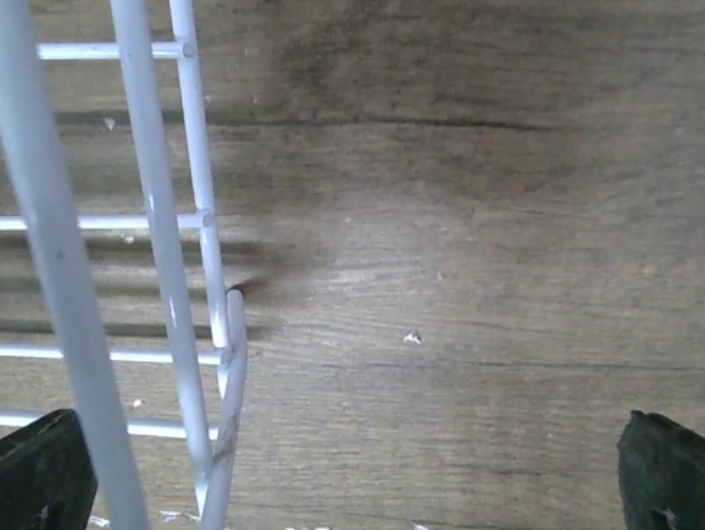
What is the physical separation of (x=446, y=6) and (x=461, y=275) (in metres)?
0.06

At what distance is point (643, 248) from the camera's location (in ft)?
0.40

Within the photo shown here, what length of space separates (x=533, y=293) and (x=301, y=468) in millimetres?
82

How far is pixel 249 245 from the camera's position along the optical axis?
13.0cm

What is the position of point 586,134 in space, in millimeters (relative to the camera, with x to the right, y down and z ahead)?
(47, -26, 112)

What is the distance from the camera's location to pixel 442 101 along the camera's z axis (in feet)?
0.37

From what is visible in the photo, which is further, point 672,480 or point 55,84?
point 55,84

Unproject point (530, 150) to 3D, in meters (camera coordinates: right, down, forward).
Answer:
(0.037, -0.024, 0.115)

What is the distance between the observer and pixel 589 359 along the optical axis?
13.6 centimetres

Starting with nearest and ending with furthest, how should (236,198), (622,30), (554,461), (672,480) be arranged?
(672,480) → (622,30) → (236,198) → (554,461)

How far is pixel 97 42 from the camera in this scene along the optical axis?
0.11m

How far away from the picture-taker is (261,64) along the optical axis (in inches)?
4.38

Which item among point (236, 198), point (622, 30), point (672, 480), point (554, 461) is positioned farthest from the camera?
point (554, 461)

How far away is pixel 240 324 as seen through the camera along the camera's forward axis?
0.14m

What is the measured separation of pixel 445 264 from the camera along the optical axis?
0.420ft

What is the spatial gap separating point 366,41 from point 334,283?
0.05m

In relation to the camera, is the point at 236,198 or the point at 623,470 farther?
the point at 236,198

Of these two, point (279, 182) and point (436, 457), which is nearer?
point (279, 182)

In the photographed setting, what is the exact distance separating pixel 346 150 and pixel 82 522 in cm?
8.3

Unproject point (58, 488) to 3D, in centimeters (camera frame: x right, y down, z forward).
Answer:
(-4.4, 3.4, 8.5)

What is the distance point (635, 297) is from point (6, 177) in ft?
0.48

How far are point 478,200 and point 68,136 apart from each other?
9.1 centimetres

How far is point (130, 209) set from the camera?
0.13 metres
